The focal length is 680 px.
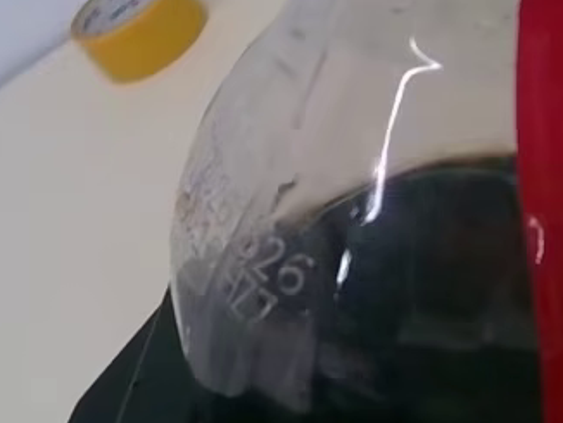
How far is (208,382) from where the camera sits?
71 millimetres

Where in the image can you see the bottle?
[465, 218]

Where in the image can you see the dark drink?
(415, 308)

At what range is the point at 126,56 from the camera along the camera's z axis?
463 millimetres

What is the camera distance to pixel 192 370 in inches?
2.87

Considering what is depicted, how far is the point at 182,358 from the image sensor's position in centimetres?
7.3

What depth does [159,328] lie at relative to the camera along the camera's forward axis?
7.8 centimetres

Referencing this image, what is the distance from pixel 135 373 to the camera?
0.07 metres

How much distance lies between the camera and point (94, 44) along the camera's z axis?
0.46 m
